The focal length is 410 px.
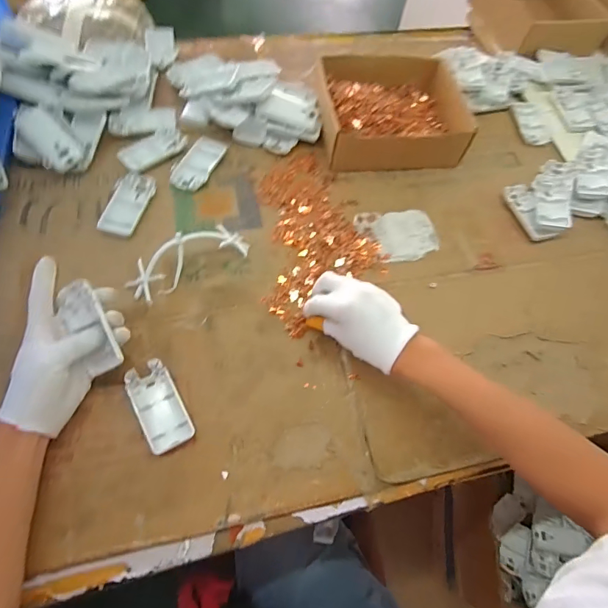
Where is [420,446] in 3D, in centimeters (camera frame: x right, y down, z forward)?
(12.9, 15.8, 45.5)

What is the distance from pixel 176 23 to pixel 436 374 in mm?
2253

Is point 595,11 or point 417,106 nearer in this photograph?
point 417,106

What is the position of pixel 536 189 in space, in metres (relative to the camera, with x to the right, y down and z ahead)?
(0.343, -0.169, 0.617)

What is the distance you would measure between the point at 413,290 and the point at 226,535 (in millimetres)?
357

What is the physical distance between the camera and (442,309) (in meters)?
0.54

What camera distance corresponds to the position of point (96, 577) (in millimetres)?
375

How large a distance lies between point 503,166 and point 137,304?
0.57 metres

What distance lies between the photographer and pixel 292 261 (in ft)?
1.75

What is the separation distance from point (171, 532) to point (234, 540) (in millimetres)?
61

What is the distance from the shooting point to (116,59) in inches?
25.69

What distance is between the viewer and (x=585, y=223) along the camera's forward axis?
0.59 metres

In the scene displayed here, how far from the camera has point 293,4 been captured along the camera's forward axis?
211.2 centimetres

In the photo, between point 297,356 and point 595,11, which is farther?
point 595,11

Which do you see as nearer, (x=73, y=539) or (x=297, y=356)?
(x=73, y=539)

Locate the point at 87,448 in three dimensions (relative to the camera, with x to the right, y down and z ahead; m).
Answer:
(-0.221, 0.149, 0.418)

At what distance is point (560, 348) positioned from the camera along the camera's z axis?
52.5cm

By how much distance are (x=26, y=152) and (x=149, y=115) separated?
0.18 m

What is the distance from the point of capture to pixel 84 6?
1.04 meters

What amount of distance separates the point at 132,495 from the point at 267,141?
490mm

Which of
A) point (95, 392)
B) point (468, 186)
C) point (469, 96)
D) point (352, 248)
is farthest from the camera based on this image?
point (469, 96)

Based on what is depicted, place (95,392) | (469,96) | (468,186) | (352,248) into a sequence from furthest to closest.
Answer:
(469,96), (468,186), (352,248), (95,392)

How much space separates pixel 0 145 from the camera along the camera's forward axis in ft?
1.75
